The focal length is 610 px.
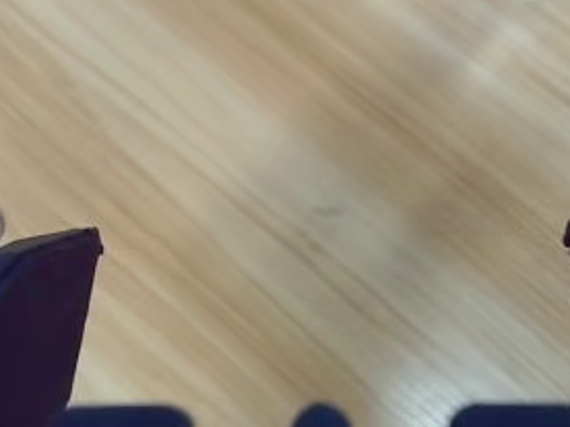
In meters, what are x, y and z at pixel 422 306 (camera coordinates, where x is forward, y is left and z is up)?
(0.301, -0.069, -0.046)

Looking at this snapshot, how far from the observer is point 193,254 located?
0.322 meters

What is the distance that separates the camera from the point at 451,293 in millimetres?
300

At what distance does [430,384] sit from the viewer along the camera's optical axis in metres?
0.293

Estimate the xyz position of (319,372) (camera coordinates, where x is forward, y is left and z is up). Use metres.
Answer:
(0.302, -0.017, -0.080)

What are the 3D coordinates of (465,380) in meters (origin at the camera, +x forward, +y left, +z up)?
(0.291, -0.088, -0.082)

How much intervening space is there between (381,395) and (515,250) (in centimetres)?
9.8

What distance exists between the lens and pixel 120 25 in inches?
13.87

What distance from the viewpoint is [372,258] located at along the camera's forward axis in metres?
0.309

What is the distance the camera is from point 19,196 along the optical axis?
0.340 m

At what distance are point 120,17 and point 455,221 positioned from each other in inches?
8.41

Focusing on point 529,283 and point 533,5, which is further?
point 533,5

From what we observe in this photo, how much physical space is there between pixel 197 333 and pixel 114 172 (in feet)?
0.320

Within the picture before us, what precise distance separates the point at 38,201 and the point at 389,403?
0.700ft

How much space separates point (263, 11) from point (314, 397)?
20.7 centimetres

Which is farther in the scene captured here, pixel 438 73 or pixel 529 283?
pixel 438 73

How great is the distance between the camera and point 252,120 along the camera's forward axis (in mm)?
331

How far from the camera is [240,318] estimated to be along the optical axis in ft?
1.025

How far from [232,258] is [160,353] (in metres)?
0.061

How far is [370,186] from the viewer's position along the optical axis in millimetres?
316
